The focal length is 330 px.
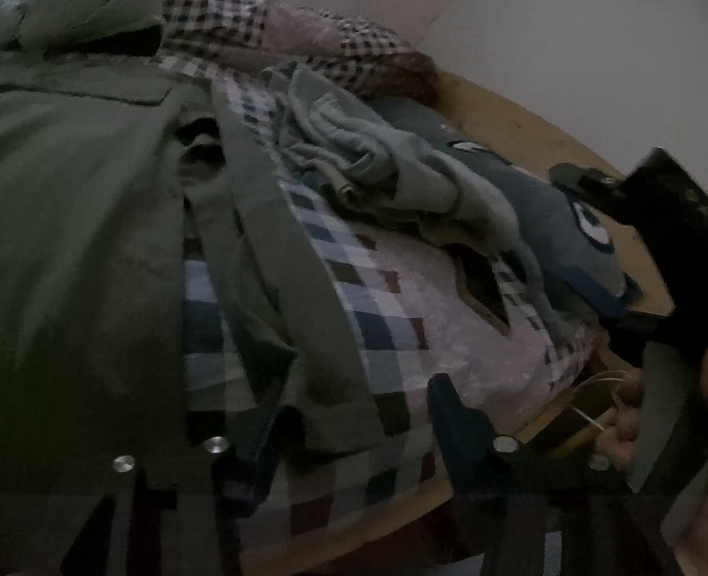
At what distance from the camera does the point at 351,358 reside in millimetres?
148

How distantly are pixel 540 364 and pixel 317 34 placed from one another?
0.97 m

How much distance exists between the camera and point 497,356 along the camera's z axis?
0.28 m

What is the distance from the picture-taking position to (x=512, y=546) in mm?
43

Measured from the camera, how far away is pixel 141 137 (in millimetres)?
190

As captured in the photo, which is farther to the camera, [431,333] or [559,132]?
[559,132]

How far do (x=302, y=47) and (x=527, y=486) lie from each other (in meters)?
1.01

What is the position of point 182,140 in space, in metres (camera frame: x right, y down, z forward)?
(-0.158, -0.138, 0.252)

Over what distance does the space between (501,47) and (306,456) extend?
1409 mm

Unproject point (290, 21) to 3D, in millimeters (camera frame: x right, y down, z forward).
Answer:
(-181, -754, 688)

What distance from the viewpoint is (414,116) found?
87.9 cm

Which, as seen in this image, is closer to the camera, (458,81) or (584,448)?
(584,448)

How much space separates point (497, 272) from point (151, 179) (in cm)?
46.8

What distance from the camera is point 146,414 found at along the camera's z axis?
96 millimetres

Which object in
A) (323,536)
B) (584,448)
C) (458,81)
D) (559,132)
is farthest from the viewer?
(458,81)

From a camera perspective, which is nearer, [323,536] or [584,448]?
[323,536]

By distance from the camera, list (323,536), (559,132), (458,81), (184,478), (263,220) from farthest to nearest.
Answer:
(458,81) > (559,132) > (263,220) > (323,536) > (184,478)

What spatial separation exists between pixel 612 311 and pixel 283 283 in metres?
0.22

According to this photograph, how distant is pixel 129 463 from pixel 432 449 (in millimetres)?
176

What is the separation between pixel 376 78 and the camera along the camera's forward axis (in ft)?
2.99

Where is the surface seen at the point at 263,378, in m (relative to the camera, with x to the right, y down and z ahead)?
(-0.038, 0.038, 0.130)

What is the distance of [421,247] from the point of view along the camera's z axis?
33.2 cm

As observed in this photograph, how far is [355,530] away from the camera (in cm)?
16.0
